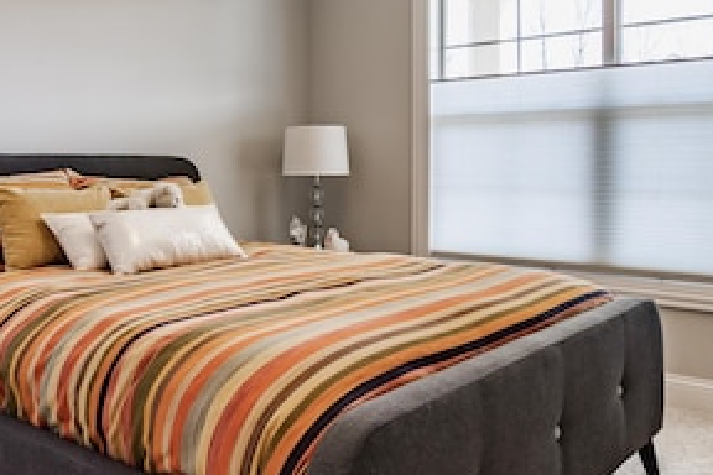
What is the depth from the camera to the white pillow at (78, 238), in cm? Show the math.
Edges: (43, 213), (107, 267)
True size parallel to the image plane ≈ 27.7 cm
Size in pixels = sqrt((107 - 43)^2 + (267 - 213)^2) = 84 px
Focal length ≈ 760 px
Distance from the camera = focal length * true size / size in pixels = 760 * 27.7 / 84 = 250.6 cm
